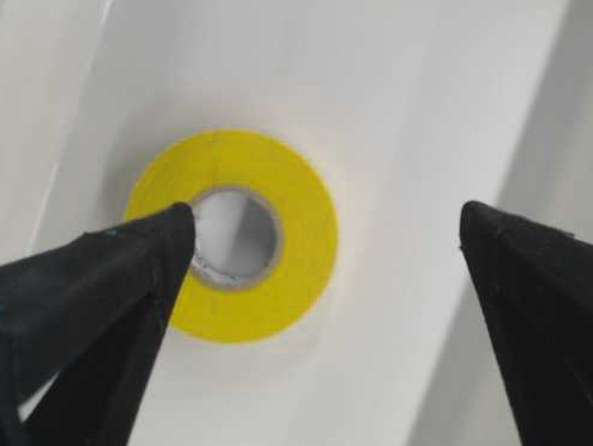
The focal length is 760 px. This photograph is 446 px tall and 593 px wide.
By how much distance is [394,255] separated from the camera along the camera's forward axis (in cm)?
27.8

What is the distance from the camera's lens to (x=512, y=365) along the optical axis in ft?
0.44

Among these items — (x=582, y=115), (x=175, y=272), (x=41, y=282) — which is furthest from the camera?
(x=582, y=115)

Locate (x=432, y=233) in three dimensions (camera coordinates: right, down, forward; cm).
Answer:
(5.0, 0.4, 27.7)

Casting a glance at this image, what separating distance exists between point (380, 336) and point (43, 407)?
16.9cm

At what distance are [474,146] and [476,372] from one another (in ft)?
0.27

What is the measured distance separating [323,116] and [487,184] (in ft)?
0.21

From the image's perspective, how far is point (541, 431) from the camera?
4.86 inches

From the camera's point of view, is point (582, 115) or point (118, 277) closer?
point (118, 277)

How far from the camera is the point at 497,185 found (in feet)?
0.90

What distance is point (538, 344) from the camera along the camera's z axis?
0.13m

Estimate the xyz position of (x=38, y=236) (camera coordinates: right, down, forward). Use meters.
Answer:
(-0.095, 0.005, 0.281)

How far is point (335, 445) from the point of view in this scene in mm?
288

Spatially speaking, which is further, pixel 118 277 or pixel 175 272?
pixel 175 272

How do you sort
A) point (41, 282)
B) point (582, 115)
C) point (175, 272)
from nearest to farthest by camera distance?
point (41, 282)
point (175, 272)
point (582, 115)

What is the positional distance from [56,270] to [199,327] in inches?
5.81

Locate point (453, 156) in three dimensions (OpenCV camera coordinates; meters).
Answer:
(0.057, -0.024, 0.273)

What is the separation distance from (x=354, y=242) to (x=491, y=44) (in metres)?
0.09

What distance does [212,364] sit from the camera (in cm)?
28.5

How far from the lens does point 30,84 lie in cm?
25.8

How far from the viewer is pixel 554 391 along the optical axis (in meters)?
0.13

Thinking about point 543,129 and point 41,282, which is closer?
point 41,282

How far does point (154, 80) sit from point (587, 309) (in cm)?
20.6
